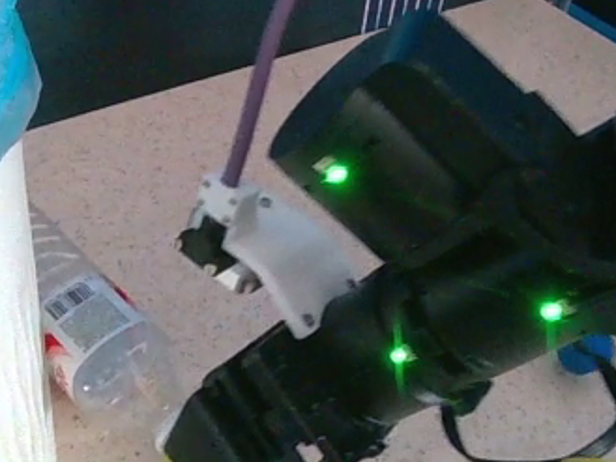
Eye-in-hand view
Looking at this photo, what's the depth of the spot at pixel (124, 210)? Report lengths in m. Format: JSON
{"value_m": 0.560}

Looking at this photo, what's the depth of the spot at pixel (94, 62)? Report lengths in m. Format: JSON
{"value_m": 0.613}

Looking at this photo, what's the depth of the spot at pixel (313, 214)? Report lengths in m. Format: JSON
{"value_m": 0.584}

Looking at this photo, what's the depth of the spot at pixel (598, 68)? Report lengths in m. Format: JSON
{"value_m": 0.788}

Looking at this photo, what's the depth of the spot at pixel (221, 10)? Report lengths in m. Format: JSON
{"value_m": 0.658}

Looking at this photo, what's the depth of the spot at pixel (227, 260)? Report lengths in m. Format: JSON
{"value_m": 0.309}

